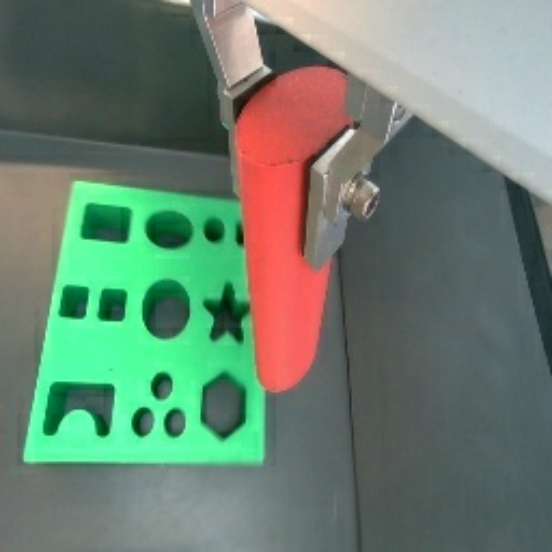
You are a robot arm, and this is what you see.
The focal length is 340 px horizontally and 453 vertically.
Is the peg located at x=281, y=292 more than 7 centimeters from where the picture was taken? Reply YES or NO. YES.
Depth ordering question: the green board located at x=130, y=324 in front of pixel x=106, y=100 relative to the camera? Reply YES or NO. YES.
